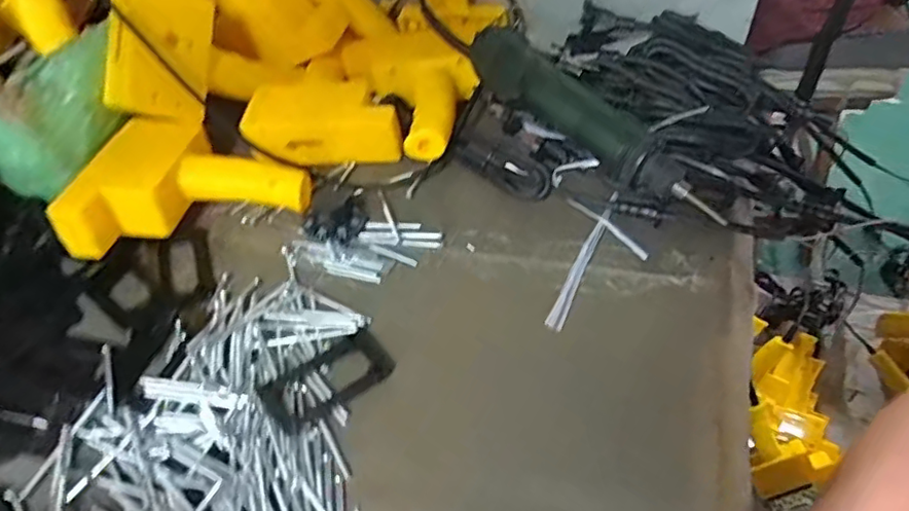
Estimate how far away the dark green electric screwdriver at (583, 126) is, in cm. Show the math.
Opposite edges: (473, 39), (725, 225)
Actual size across the line of sight ≈ 24.6 cm
Apparent size = √((725 − 473)² + (225 − 39)²) = 313 px
Focal length ≈ 590 px
Distance from the camera = focal length × actual size / apparent size = 590 × 24.6 / 313 = 46.4 cm
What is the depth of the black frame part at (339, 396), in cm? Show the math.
Opposite edges: (270, 414), (386, 348)
Actual size across the line of sight ≈ 8.7 cm
Apparent size = √((386 − 270)² + (414 − 348)²) = 133 px
Distance from the camera = focal length × actual size / apparent size = 590 × 8.7 / 133 = 38.6 cm
